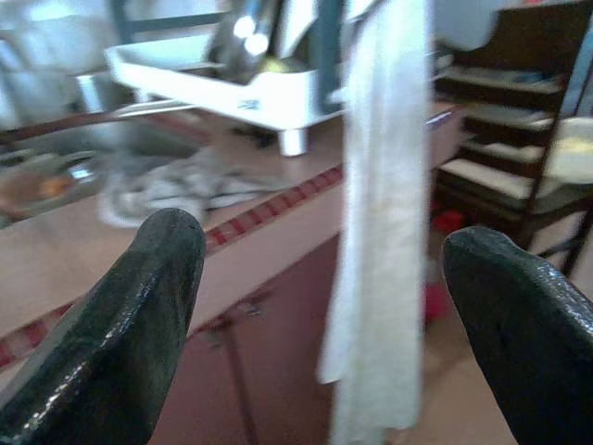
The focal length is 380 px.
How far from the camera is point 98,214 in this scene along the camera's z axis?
0.382m

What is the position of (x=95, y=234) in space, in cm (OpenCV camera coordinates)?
(-19.2, 1.2, 35.2)

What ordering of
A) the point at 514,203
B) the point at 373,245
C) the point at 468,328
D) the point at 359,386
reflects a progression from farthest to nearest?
the point at 514,203
the point at 359,386
the point at 373,245
the point at 468,328

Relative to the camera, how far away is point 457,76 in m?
0.843

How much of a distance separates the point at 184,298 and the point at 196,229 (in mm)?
19

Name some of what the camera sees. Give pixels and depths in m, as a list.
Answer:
- white dish rack (233, 87): 0.438 m

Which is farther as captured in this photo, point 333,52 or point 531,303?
point 333,52

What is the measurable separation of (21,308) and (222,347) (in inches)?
9.81

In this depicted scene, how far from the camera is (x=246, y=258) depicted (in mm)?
356

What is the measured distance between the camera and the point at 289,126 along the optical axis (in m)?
0.406

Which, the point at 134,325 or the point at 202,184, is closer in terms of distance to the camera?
the point at 134,325

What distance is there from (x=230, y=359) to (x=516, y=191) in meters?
0.749

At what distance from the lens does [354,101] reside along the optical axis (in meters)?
0.374

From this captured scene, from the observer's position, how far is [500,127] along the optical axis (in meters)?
0.821

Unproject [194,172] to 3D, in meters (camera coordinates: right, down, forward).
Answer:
(-0.105, -0.049, 0.373)

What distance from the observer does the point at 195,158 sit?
43.3 cm

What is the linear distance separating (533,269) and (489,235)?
22 mm

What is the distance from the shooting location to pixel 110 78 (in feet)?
2.304
